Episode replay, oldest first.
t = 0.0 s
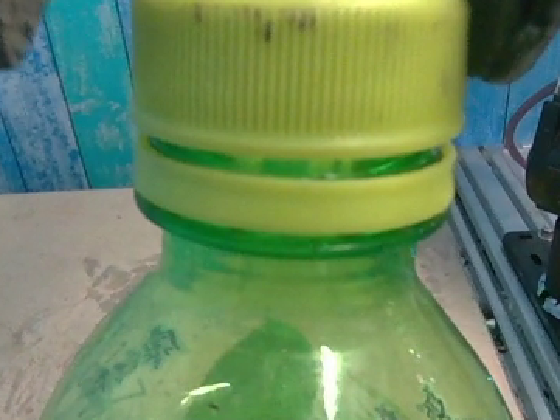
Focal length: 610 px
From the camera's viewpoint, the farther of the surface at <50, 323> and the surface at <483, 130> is the surface at <483, 130>.
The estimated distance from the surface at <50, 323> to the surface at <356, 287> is 437 millimeters.
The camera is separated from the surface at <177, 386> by 60 millimeters.
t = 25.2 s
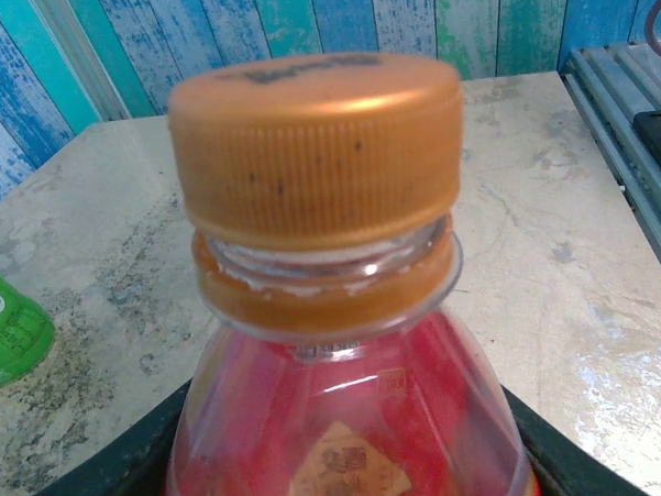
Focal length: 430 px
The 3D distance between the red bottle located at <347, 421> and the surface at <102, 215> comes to 499 millimeters.
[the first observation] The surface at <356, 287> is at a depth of 62 millimeters.
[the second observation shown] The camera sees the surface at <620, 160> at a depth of 384 millimeters.
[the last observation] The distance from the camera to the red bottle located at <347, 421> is 59 millimeters.
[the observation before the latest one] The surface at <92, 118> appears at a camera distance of 695 millimeters.
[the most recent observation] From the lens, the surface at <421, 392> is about 62 millimeters away.
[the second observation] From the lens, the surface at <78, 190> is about 539 millimeters away.
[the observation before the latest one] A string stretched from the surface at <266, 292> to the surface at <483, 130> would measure 674 millimeters.
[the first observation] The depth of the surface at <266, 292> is 61 millimeters.
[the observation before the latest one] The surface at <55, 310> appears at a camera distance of 466 millimeters.
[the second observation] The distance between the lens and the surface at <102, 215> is 482 millimeters.
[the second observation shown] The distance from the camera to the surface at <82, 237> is 456 millimeters.
